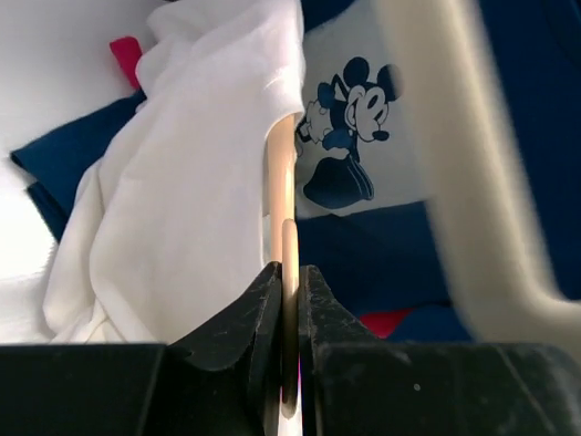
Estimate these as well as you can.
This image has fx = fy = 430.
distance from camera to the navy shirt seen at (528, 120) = 10.5 inches.
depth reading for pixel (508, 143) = 11.0 inches.
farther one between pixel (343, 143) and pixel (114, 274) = Pixel (343, 143).
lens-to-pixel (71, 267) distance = 12.7 inches.
